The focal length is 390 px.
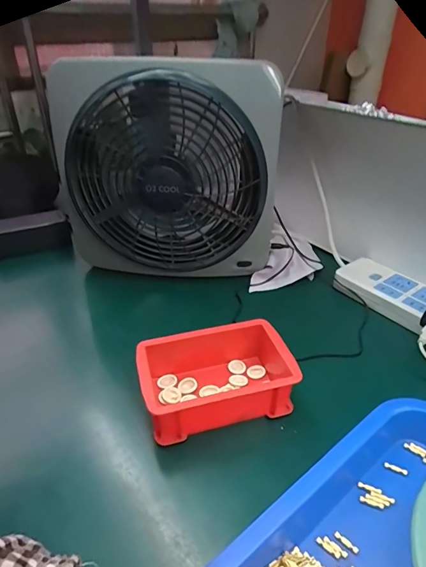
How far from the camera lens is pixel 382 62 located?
2.18 metres

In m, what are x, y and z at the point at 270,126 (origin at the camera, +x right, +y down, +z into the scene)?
(0.071, -0.195, 0.481)

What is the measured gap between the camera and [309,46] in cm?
242.4

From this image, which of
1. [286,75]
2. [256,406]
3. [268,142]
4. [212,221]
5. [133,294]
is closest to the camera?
[256,406]

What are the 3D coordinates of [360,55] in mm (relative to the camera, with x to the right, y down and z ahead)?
(851, -1314, 2232)

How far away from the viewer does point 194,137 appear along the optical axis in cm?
53.0

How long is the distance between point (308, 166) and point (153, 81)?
271mm

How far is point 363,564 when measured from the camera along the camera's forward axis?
0.923ft

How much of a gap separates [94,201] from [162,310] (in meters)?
0.22

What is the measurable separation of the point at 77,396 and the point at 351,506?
70.7 centimetres

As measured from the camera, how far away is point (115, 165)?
1.721 ft

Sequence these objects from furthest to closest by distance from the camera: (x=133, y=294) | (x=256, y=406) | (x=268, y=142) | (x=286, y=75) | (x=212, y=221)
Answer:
1. (x=286, y=75)
2. (x=133, y=294)
3. (x=212, y=221)
4. (x=268, y=142)
5. (x=256, y=406)

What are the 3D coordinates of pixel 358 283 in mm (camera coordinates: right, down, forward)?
(211, 0, 562)

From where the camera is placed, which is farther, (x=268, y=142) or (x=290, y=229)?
(x=290, y=229)

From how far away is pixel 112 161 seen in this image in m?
0.52

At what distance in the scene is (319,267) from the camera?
1.993 feet

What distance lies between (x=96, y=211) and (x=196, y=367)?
294 mm

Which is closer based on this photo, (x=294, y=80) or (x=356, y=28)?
(x=356, y=28)

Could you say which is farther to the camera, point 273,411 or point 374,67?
point 374,67

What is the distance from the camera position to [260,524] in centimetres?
27.5

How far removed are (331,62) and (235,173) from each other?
6.433ft

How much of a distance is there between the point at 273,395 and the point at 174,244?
0.30m

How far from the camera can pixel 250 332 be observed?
434 millimetres
